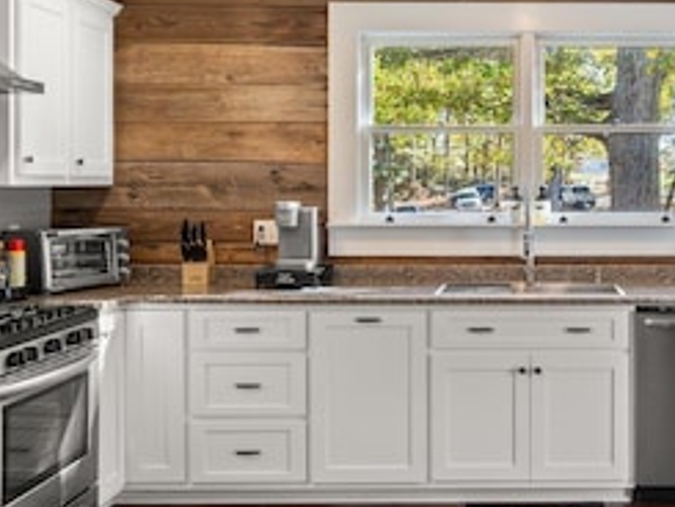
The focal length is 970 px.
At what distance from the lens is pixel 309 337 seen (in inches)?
171

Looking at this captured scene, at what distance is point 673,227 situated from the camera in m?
4.59

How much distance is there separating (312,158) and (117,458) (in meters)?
1.61

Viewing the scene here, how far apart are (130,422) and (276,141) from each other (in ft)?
4.79

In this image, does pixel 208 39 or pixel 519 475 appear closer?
pixel 519 475

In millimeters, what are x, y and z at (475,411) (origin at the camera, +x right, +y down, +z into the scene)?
(606, 688, 4235)

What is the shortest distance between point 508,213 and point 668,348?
1.13 meters

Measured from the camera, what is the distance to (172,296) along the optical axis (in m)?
4.47

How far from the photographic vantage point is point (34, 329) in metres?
3.60

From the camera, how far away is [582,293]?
14.0 ft

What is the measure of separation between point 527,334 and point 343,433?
2.98ft

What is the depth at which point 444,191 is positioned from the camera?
16.0ft

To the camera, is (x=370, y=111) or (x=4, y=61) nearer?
(x=4, y=61)

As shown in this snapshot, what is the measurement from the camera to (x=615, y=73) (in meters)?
4.69

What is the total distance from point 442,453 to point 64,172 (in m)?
2.05

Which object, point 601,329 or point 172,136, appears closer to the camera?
point 601,329

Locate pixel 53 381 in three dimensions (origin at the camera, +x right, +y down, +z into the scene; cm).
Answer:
(-96, 44, 374)

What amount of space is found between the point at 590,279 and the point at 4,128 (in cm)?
265

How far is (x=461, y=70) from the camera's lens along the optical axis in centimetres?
484

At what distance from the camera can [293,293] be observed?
4464 millimetres

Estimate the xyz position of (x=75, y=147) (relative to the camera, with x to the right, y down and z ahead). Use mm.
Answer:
(-1128, -483, 4660)
